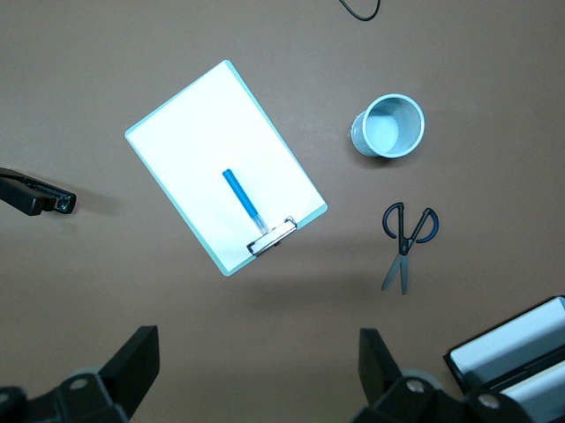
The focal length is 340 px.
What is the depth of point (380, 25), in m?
0.565
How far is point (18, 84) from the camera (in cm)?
58.5
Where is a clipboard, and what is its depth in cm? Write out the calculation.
Pixel: (213, 128)
Opposite edges: (174, 205), (278, 133)
Size in the image = √((278 - 174)² + (205 - 133)²) = 126 px
Physical size ≈ 22.0 cm
Depth = focal length × physical size / size in the image = 340 × 22.0 / 126 = 59.4 cm
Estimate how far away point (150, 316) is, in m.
0.622
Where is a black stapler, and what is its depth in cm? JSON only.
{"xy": [26, 193], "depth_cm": 52.1}
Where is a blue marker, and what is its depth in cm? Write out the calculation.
Pixel: (228, 174)
Opposite edges: (225, 170), (266, 234)
Size in the image = √((266 - 225)² + (234 - 170)²) = 76 px
Physical size ≈ 13.0 cm
Depth = focal length × physical size / size in the image = 340 × 13.0 / 76 = 58.2 cm
